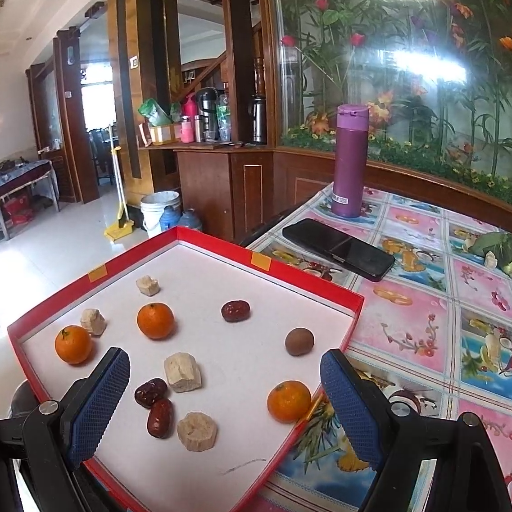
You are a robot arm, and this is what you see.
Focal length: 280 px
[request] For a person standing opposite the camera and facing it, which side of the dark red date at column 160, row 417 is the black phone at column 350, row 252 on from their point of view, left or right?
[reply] Left
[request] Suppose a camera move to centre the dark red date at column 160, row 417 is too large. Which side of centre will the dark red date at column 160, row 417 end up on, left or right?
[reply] Right
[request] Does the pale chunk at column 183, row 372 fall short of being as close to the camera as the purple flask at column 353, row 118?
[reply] No
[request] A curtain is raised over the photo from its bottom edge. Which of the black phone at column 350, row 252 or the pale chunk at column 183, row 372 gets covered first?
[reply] The pale chunk
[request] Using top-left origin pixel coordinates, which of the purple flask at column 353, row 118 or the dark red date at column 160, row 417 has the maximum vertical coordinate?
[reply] The dark red date
